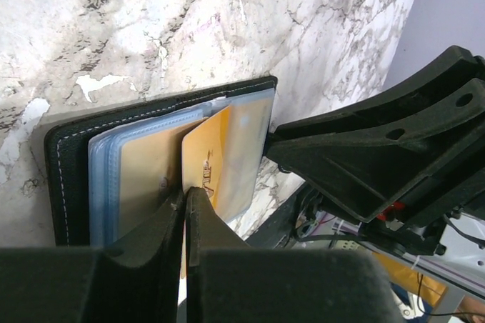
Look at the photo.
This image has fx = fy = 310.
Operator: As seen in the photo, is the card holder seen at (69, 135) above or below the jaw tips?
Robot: above
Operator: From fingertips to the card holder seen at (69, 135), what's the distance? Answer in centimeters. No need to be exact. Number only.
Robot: 7
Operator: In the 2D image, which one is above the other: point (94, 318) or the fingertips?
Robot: the fingertips
